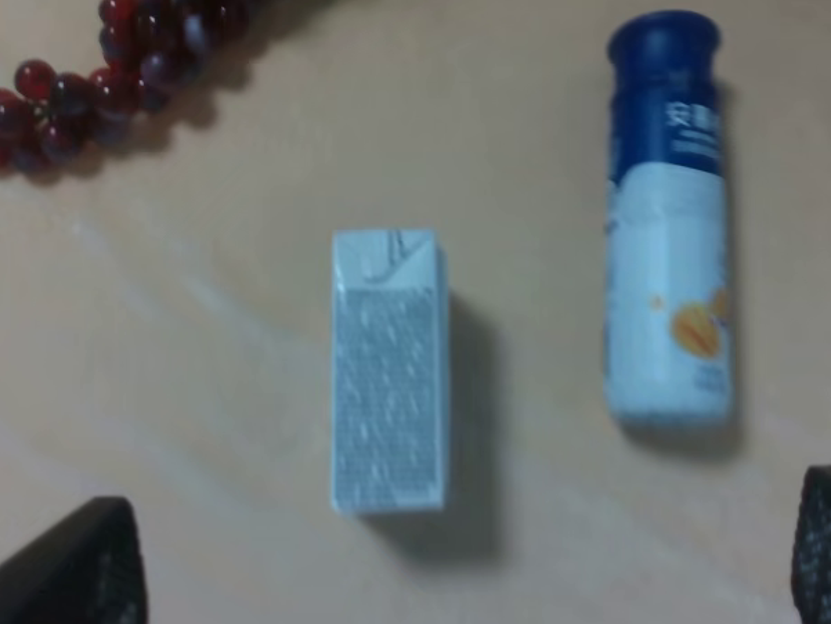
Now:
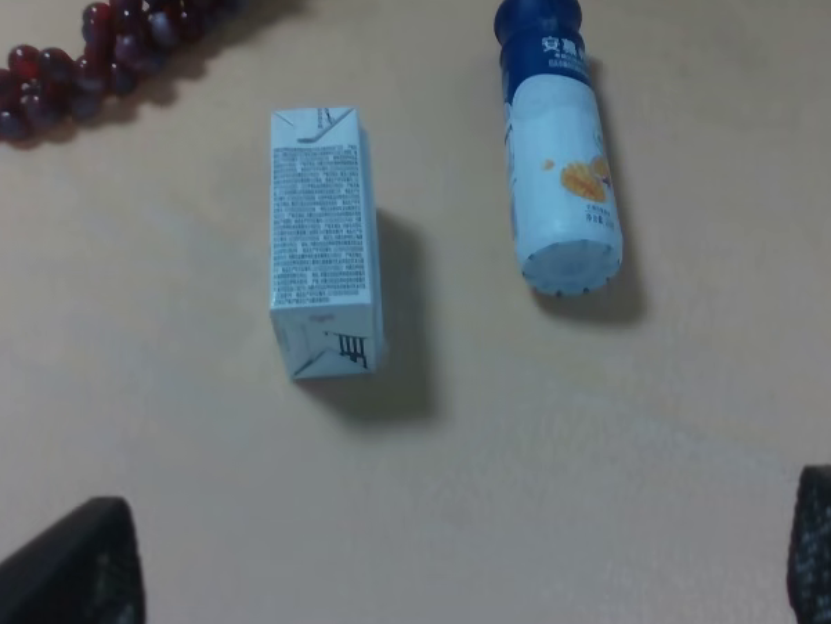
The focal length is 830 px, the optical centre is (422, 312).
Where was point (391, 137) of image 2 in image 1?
[468, 185]
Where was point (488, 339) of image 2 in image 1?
[562, 470]
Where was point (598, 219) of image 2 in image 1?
[707, 384]
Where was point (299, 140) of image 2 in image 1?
[366, 279]
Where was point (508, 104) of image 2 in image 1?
[614, 185]
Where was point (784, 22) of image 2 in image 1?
out of view
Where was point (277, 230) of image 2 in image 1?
[339, 409]
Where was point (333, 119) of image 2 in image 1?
[406, 249]
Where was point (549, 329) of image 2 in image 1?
[630, 462]
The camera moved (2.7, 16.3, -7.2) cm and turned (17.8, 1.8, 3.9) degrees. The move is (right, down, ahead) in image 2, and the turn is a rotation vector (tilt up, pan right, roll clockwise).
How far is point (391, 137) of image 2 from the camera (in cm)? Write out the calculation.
Same point in image 1: (468, 185)
Lens distortion: small
Corrected for the turn = (468, 185) rotated by (-17.8, -1.8, -3.9) degrees = (442, 443)
Shift in y = 443 - 137 = 306 px
Pixels from centre = 443 - 312 = 131 px
Depth = (focal length · move down - pixels from centre · move ahead) / shift = (830 · 16.3 - 131 · (-7.2)) / 306 = (13529 - (-943.2)) / 306 = 14472.2 / 306 = 47.3 cm
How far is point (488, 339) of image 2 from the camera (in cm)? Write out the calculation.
Same point in image 1: (562, 470)
Lens distortion: small
Corrected for the turn = (562, 470) rotated by (-17.8, -1.8, -3.9) degrees = (571, 751)
Shift in y = 751 - 339 = 412 px
Pixels from centre = 751 - 312 = 439 px
Depth = (focal length · move down - pixels from centre · move ahead) / shift = (830 · 16.3 - 439 · (-7.2)) / 412 = (13529 - (-3160.8)) / 412 = 16689.8 / 412 = 40.5 cm
